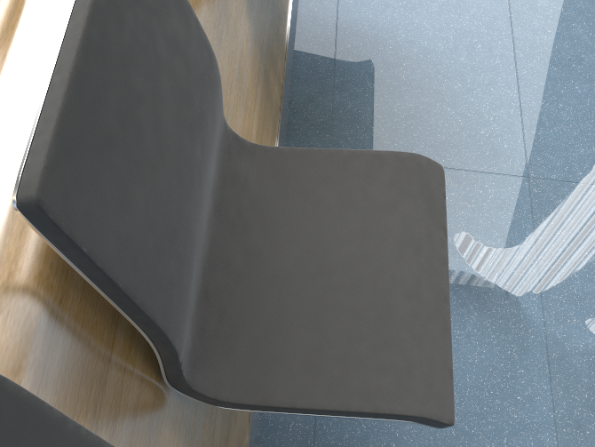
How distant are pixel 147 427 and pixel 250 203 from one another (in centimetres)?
45

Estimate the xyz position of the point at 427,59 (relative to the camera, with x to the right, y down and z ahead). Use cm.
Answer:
(35, -44, 213)

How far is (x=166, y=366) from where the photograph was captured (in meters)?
1.07

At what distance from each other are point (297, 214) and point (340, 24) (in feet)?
3.17

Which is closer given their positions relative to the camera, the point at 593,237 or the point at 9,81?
the point at 9,81

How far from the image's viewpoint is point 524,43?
220 centimetres

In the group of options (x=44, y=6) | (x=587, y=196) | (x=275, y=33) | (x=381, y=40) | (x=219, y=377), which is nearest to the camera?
(x=44, y=6)

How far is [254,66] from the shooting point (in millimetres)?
1726

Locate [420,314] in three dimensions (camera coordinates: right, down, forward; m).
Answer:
(0.20, 0.14, 1.27)

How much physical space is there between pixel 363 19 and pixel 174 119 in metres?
1.24

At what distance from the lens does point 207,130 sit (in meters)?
1.19

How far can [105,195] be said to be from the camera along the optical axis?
0.87 m

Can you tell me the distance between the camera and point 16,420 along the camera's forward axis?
68cm

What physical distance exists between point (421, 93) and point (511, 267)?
574 mm

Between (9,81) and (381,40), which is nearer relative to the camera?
(9,81)

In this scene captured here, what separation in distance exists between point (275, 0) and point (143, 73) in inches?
41.1

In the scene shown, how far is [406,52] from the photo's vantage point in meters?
2.13

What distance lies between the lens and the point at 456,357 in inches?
66.2

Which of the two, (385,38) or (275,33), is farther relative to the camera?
(385,38)

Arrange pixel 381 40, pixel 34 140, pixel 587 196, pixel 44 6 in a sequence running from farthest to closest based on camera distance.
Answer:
pixel 381 40 → pixel 587 196 → pixel 44 6 → pixel 34 140

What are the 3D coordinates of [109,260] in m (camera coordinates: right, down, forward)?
(-0.21, 0.04, 0.86)

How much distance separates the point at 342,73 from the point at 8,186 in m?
1.32

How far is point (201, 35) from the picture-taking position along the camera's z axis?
3.91ft
